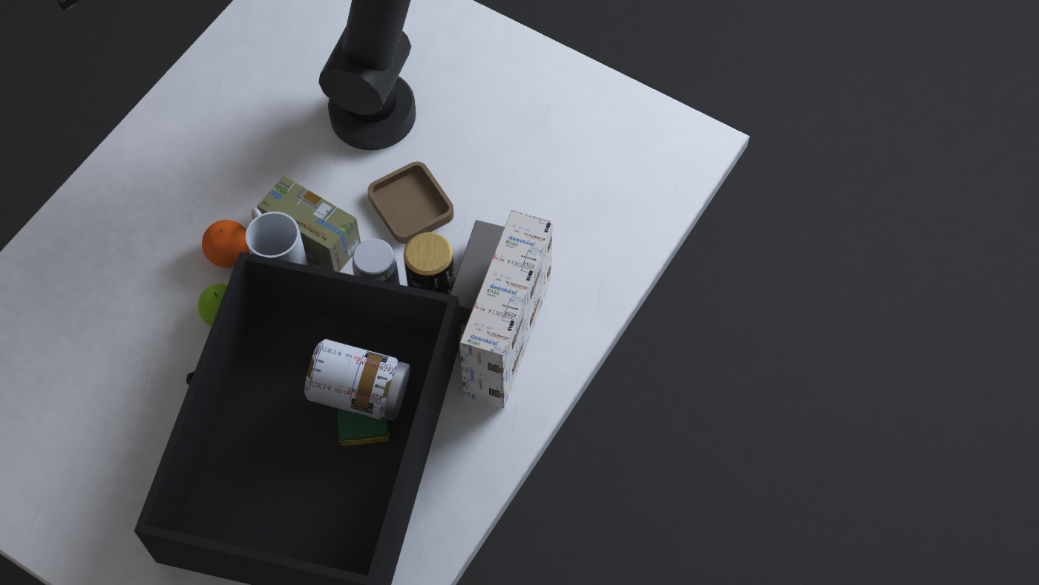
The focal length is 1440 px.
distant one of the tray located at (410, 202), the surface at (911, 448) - The surface at (911, 448)
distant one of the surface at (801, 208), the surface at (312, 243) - The surface at (801, 208)
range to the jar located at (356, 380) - 1.84 meters
